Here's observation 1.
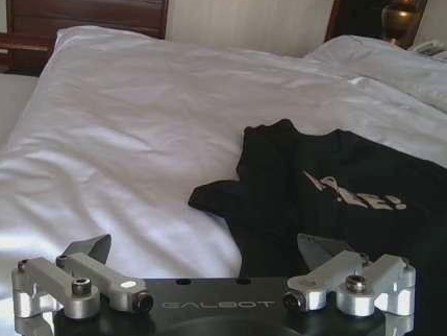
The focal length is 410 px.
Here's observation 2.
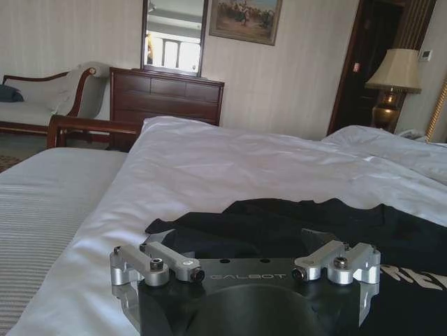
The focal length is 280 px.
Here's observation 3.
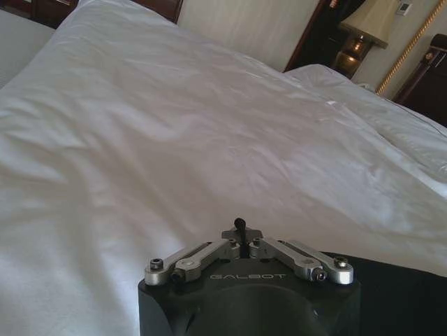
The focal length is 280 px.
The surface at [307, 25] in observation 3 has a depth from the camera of 11.1 ft.
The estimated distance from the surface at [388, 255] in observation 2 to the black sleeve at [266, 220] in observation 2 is 0.7 ft.
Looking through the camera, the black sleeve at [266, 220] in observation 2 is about 1.5 ft away.
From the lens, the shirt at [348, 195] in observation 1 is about 2.1 ft away.
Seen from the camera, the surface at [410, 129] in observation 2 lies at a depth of 7.9 ft.
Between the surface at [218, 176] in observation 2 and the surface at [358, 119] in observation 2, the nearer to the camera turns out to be the surface at [218, 176] in observation 2.
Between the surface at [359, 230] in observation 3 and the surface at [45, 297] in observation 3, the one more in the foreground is the surface at [45, 297] in observation 3.
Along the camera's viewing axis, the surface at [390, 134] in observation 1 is 3.0 ft out.
